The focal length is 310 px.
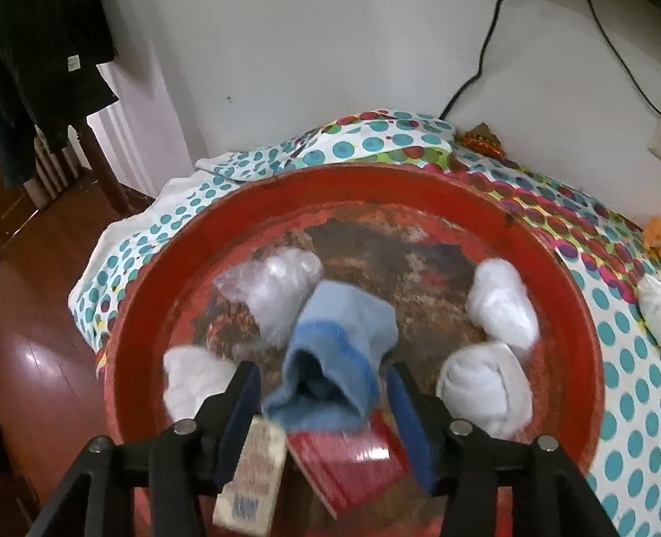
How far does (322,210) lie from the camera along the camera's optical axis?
28.2 cm

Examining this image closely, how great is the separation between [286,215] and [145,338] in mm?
161

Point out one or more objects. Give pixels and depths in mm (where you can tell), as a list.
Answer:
- small box (252, 479): 117 mm
- clear plastic bag (278, 284)
- round red tray (573, 319): 166 mm
- light blue sock (332, 355): 111 mm
- red booklet (352, 460): 111 mm

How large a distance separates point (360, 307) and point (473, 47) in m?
0.368

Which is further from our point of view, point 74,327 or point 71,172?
point 71,172

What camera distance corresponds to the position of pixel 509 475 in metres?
0.058

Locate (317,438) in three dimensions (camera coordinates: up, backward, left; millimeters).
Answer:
(-73, -118, 6)

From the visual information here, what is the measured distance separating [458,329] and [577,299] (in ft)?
0.310

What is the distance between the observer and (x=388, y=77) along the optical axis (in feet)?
1.241

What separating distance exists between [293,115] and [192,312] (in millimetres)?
445

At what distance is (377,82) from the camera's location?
39.3cm

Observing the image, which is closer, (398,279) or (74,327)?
(398,279)

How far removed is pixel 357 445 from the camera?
0.377ft

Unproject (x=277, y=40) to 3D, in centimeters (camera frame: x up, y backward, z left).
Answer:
(39.3, -41.4, 8.8)

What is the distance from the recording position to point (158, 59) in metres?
0.570

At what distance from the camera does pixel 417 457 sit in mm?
73

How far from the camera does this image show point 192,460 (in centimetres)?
6.1
